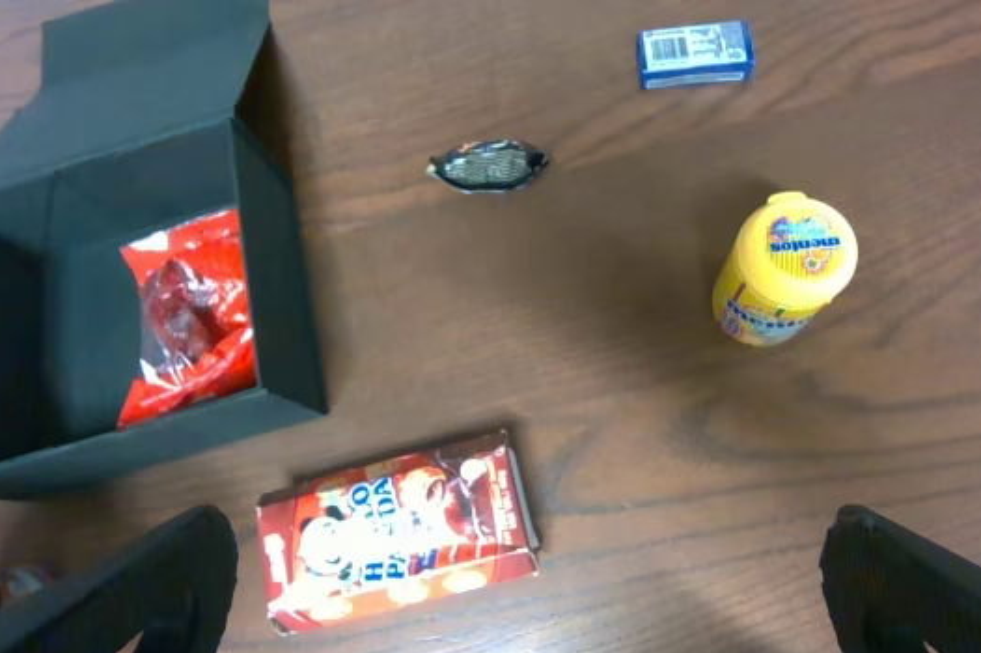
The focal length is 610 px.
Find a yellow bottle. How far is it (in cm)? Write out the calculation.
Position in the image: (795, 254)
Edge pixels: (734, 248), (832, 297)
Apparent size = sqrt((832 - 734)**2 + (297 - 248)**2) = 110 px
Actual size ~ 5.2 cm
Distance = focal length * actual size / apparent size = 610 * 5.2 / 110 = 28.8 cm
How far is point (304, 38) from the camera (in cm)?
49.0
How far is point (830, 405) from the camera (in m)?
0.35
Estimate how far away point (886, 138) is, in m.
0.41
